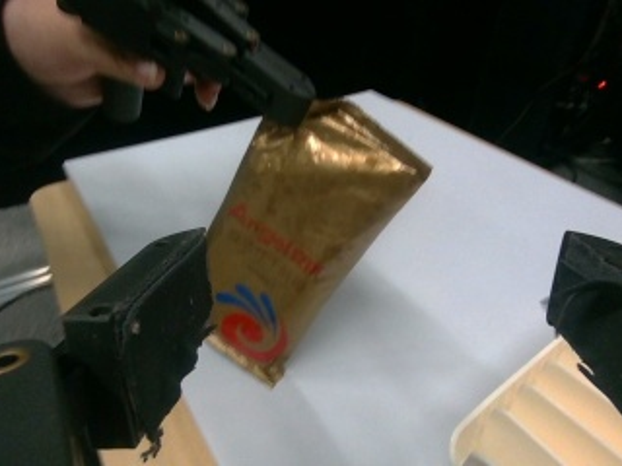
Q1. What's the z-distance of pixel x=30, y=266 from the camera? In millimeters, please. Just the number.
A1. 1339

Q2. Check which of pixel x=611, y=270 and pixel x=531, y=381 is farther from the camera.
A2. pixel x=531, y=381

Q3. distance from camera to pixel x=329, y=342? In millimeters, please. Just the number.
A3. 322

